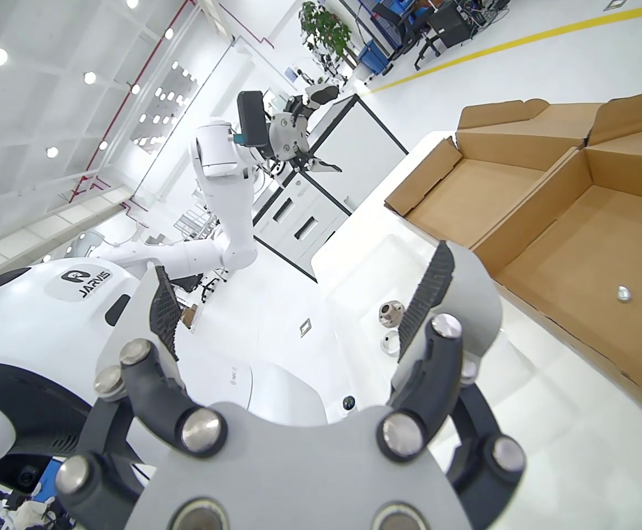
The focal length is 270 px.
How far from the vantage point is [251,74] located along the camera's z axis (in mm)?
5151

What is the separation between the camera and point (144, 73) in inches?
189.19

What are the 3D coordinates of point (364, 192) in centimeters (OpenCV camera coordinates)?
(18.1, -32.0, 117.3)

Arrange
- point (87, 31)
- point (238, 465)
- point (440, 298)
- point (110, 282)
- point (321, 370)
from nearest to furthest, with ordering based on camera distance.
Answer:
point (238, 465) < point (440, 298) < point (110, 282) < point (321, 370) < point (87, 31)

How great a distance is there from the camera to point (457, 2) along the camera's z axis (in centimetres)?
263.6

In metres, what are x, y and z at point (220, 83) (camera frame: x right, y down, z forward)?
(-2.109, -3.751, 5.156)

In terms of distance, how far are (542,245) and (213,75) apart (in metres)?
6.59

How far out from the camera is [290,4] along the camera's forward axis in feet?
14.88

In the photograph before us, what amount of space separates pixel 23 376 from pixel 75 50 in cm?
560.1

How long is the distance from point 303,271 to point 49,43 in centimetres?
492.6

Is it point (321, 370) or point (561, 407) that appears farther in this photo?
point (321, 370)

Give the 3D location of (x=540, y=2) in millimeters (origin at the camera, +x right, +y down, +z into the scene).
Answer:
(1967, -2320, 2067)

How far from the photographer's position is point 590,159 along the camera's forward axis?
13.70 inches

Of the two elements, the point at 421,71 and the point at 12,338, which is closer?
the point at 12,338

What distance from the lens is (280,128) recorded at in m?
0.40

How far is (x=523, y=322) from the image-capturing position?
0.35 meters

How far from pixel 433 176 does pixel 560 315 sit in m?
0.43

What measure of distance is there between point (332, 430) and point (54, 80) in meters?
5.87

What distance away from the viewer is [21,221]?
4.47 meters

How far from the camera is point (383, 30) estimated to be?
3.75 metres

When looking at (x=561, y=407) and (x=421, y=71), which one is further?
(x=421, y=71)

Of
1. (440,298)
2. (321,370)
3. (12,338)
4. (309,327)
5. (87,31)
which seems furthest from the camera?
(87,31)

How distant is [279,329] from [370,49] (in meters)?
4.28
